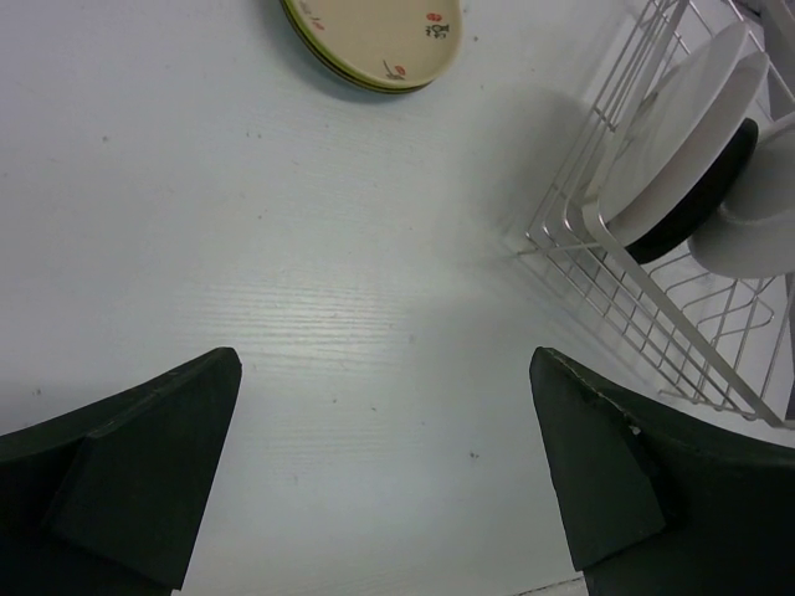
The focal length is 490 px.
The remaining forward travel before the fingers are even with the black plate at [698, 203] is 0.21 m.
Along the gripper's pointing direction, the rack at [646, 317] lies ahead of the fingertips by 0.22 m.
The TCP must translate sideways to align with the black plate at [698, 203], by 0.23 m to the right.
Lining my fingers up with the rack at [646, 317] takes a sideways move of 0.26 m to the right.
